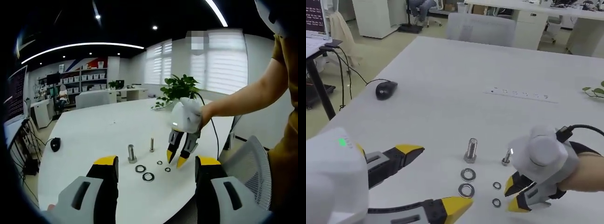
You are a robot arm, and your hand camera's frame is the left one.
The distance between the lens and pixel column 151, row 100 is 137.2 centimetres.
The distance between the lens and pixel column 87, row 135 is 43.0 centimetres.
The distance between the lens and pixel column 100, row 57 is 362.1 centimetres.
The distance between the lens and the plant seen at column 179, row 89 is 92.4 centimetres.
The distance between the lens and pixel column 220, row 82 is 181.1 centimetres.
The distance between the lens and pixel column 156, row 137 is 47.2 centimetres.
